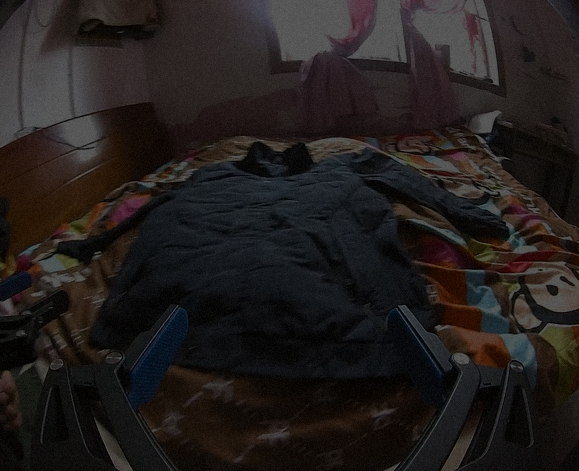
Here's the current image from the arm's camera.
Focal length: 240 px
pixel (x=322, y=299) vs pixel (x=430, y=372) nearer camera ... pixel (x=430, y=372)
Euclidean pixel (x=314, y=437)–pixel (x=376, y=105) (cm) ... 170.8
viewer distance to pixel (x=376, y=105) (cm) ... 136.6
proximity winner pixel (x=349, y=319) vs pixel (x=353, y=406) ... pixel (x=353, y=406)
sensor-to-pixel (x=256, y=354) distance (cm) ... 21.0
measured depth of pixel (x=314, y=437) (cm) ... 15.6
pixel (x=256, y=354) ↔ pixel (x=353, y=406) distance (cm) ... 10.9
